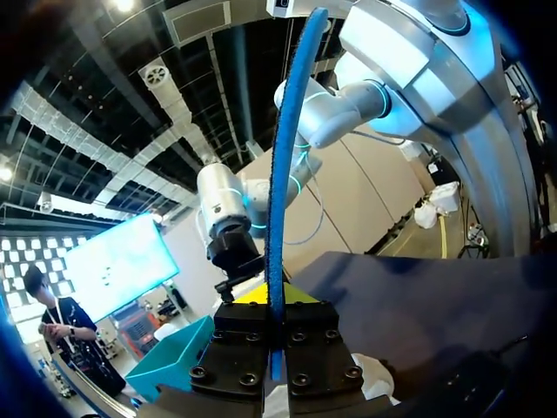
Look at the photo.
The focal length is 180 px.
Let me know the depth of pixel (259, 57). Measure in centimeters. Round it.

335 cm

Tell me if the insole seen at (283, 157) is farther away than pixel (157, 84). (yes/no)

no

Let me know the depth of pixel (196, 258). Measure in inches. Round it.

92 in

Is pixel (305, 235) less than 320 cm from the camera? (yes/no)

yes

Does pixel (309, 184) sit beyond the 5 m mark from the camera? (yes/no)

no

